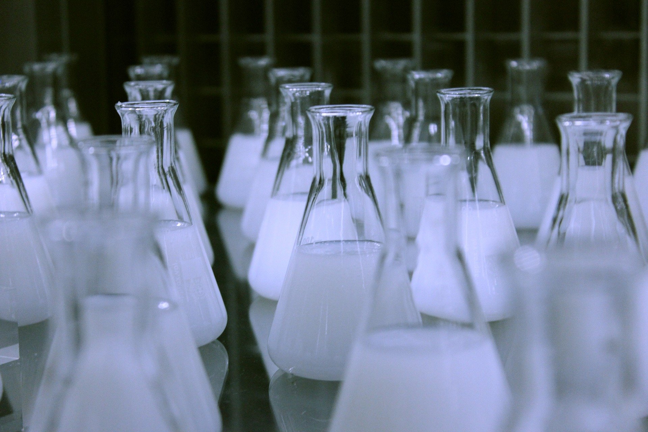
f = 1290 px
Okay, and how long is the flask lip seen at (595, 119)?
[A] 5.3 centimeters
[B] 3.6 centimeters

B

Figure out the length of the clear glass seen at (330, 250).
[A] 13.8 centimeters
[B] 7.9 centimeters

A

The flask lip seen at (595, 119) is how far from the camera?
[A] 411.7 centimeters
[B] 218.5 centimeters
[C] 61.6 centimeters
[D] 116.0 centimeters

C

